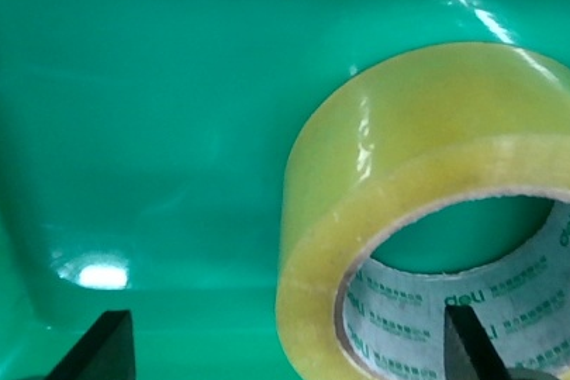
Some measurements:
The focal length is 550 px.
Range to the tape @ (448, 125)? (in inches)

about 5.0 inches

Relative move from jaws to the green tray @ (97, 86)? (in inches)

2.1 inches to the left; 2.8 inches up; 0.1 inches back

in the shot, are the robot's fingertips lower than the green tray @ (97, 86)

yes

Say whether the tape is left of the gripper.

no

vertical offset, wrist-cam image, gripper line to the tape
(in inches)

2.5 inches up

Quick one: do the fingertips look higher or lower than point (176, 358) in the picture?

higher

